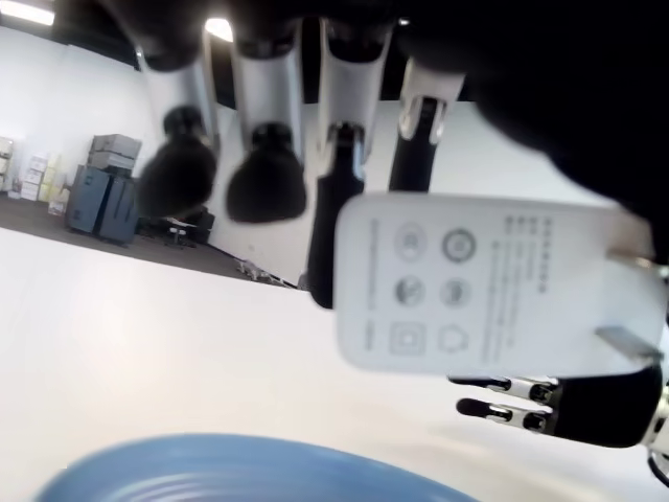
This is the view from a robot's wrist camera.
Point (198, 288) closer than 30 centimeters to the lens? Nope.
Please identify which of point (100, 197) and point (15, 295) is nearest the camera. Point (15, 295).
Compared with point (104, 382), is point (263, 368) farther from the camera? Yep.
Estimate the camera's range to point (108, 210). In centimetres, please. 431.6 centimeters.
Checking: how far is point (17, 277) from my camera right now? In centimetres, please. 30.8 centimeters.
